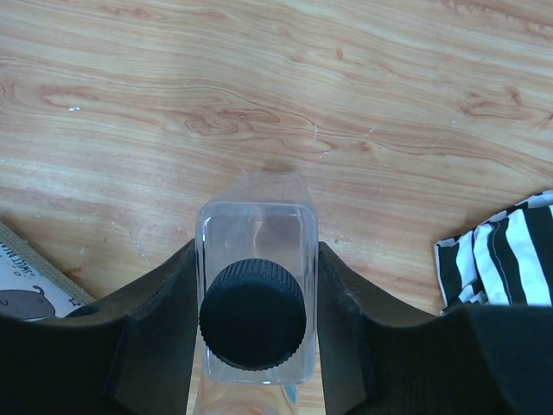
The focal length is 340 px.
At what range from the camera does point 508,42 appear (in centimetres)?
29.2

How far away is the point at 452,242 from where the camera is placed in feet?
1.01

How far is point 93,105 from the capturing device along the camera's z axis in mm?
292

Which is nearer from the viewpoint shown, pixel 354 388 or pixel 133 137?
pixel 354 388

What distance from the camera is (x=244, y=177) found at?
28.7 centimetres

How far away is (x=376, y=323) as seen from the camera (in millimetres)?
61

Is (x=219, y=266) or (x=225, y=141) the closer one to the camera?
(x=219, y=266)

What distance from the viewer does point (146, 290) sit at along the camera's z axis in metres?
0.09

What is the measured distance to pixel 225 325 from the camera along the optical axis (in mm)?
108

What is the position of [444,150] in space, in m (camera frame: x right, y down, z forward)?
(0.155, -0.049, 0.303)

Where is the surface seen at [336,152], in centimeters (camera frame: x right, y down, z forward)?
(5.6, -4.7, 30.1)

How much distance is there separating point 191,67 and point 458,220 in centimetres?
27.9

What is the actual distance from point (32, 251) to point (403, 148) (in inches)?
13.57

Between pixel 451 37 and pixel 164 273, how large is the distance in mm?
314

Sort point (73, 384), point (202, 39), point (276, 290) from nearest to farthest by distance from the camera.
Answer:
point (73, 384) < point (276, 290) < point (202, 39)

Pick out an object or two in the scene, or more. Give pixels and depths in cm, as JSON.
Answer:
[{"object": "black cap", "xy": [253, 316], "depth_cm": 10.7}, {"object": "black-white striped cloth", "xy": [510, 251], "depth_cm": 30.0}]

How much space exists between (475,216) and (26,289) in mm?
393

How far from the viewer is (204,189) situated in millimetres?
304
